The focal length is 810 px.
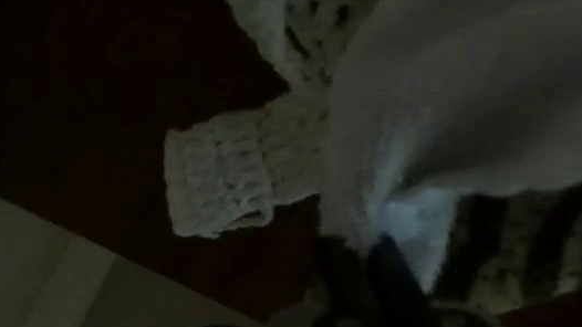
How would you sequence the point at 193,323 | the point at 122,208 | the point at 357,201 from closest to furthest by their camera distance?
the point at 357,201
the point at 122,208
the point at 193,323

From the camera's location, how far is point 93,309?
1.720 metres

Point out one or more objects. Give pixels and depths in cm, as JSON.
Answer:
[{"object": "knitted white strip", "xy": [220, 178], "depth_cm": 32.5}]

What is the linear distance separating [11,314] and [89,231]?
1337 millimetres

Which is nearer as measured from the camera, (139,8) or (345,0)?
(345,0)

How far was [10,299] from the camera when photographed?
168.7cm

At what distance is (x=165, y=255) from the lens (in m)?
0.445

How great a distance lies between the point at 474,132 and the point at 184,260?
0.294 m

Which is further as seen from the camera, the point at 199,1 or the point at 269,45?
the point at 199,1

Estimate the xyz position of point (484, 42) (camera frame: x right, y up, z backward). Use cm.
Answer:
(3.8, 2.4, -16.7)

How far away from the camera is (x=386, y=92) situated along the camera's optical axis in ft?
0.536

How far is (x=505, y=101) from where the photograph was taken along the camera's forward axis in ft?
0.568

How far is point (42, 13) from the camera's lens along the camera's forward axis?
1.055ft

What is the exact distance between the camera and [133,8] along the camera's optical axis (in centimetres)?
30.3

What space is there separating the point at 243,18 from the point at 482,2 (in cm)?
9.2

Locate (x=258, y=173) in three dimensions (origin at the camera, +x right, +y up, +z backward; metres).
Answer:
(-0.013, -0.004, -0.321)

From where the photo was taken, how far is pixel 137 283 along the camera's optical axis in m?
1.775
